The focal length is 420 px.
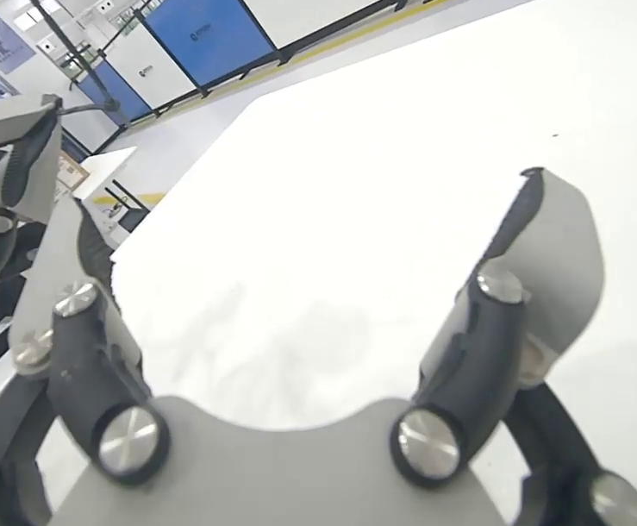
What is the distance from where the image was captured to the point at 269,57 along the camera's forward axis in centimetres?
298.9

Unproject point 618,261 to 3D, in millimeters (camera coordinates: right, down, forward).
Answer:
(144, -4, 200)

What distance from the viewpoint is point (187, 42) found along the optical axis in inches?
127.20

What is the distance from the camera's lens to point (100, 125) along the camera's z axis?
454.0cm

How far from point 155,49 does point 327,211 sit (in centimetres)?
402.9

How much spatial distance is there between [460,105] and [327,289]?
0.203 meters

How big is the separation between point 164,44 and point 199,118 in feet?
3.365

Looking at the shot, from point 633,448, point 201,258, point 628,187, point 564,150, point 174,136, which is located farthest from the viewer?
point 174,136

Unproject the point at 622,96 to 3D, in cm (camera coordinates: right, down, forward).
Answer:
(20.0, -11.1, 24.9)

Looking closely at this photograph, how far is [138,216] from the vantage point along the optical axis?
7.895ft

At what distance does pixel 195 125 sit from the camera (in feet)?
10.297

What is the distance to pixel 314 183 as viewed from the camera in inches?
15.56

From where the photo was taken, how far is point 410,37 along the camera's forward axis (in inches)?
72.85

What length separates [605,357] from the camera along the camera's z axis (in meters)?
0.183

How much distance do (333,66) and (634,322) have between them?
2392mm

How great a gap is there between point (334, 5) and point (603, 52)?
265.3 cm

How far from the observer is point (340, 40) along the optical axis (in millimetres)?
2404

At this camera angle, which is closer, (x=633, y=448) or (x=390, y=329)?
(x=633, y=448)

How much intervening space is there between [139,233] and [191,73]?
368.8cm

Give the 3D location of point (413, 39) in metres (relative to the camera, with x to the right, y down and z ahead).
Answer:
(0.501, -1.144, 1.819)

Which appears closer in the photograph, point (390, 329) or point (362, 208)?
point (390, 329)

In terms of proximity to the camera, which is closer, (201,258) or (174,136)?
(201,258)

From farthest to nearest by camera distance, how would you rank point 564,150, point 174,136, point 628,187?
1. point 174,136
2. point 564,150
3. point 628,187
